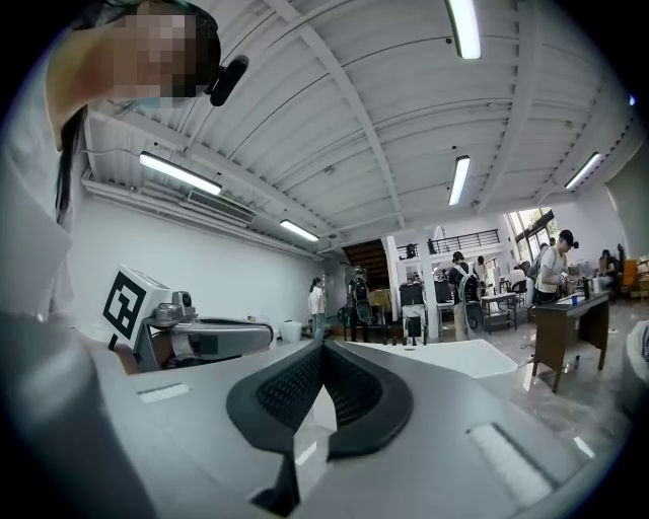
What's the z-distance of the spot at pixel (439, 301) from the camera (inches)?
Approximately 113.6in.
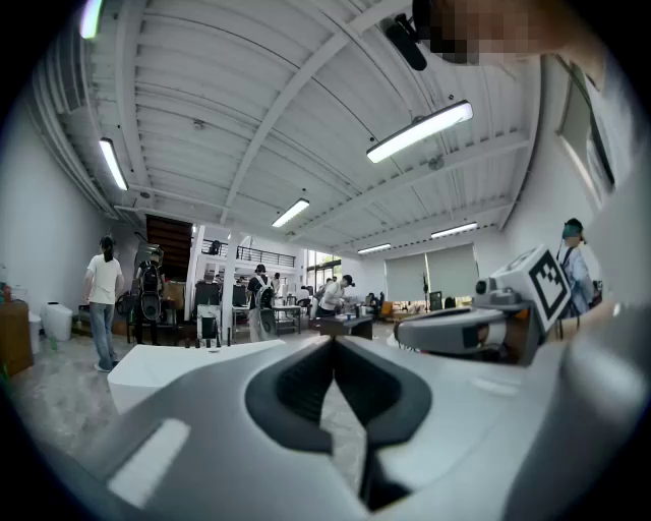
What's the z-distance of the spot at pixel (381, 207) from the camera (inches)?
Approximately 117.0in.
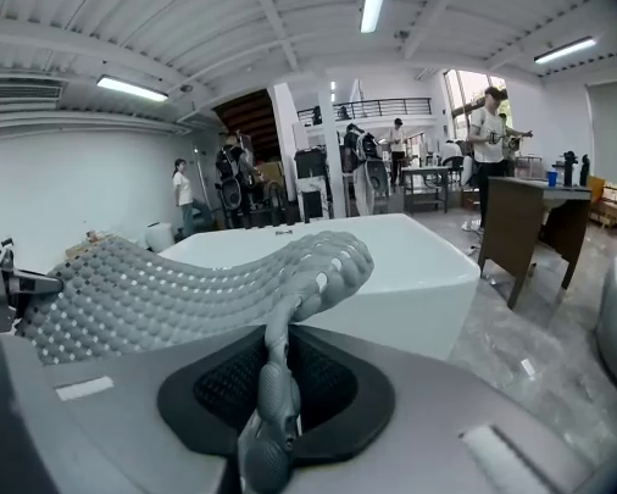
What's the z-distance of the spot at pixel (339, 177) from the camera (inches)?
Approximately 114.4in.
